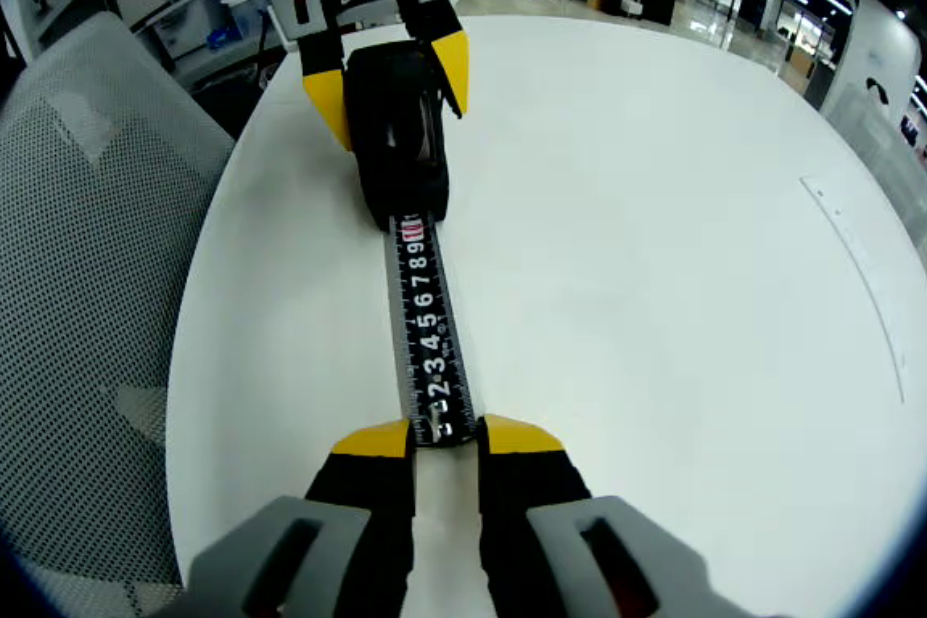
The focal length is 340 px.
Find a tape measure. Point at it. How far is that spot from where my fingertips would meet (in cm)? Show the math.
Where the fingertips would meet: pixel (459, 415), depth ≈ 12.5 cm
Tape measure: pixel (441, 417), depth ≈ 11.2 cm
Forward = object depth − fingertip depth = 11.2 − 12.5 = -1.3 cm
Right of the fingertips ≈ -0.7 cm
Down from the fingertips ≈ -0.6 cm
Total distance = √(forward² + right² + down²) = √((-1.3)² + (-0.7)² + (-0.6)²) = 1.6 cm
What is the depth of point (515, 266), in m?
0.167
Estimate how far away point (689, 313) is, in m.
0.145
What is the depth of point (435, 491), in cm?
10.9
